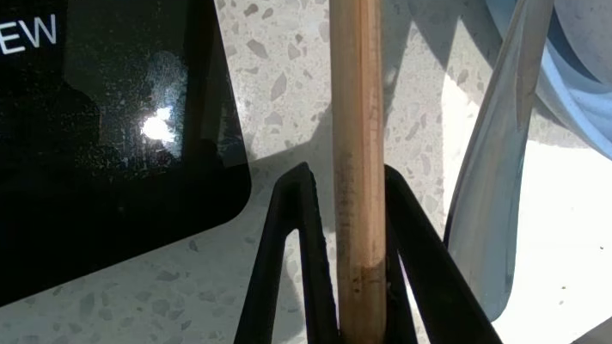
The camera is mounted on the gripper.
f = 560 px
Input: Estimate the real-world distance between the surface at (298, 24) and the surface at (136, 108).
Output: Roughly 3.7 centimetres.
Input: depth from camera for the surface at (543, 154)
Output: Roughly 16.9 centimetres.
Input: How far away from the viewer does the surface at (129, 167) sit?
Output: Roughly 10.3 centimetres.
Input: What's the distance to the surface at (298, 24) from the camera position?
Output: Roughly 11.5 centimetres.
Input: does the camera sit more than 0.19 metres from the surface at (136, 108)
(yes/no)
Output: No.
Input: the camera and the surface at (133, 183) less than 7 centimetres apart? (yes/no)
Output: No.
